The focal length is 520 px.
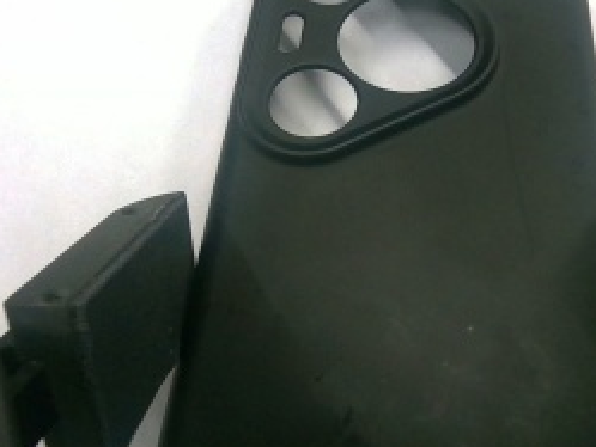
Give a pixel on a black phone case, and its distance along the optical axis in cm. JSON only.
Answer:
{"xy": [403, 242], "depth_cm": 8.3}

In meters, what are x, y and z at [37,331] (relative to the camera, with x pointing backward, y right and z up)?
(-0.059, -0.027, -0.011)

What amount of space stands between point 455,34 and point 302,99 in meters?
0.038

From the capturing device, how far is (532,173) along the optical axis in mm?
85

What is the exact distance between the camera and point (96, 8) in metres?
0.139

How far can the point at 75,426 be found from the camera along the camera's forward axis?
64 millimetres

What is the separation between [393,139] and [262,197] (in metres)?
0.025

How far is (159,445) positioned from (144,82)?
0.271 ft

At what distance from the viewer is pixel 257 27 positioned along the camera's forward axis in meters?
0.107

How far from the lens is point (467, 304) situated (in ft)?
0.254

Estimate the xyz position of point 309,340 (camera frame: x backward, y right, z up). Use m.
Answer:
(-0.078, 0.002, -0.018)

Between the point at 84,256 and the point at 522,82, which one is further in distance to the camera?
the point at 522,82

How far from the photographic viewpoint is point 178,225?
3.23 inches

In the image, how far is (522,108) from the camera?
0.091 metres

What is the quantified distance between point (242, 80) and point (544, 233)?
0.202 ft

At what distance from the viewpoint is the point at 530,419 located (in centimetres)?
6.9

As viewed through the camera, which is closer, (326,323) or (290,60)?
(326,323)

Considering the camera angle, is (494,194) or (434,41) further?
(434,41)
